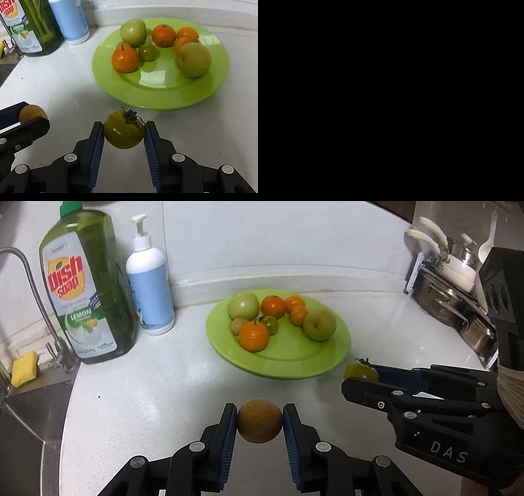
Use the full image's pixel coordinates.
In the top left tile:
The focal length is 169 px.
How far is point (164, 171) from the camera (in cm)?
7.1
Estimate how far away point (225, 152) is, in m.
0.153
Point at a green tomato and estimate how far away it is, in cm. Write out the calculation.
Pixel: (123, 130)
Opposite edges: (112, 112), (135, 146)
Size in the image = sqrt((135 - 112)^2 + (146 - 112)^2) = 41 px
Physical size ≈ 2.9 cm
Distance from the camera = focal length * physical size / size in the image = 169 * 2.9 / 41 = 12.0 cm
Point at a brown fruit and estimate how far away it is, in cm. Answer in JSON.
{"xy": [31, 113], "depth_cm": 13.4}
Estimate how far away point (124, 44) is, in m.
0.255
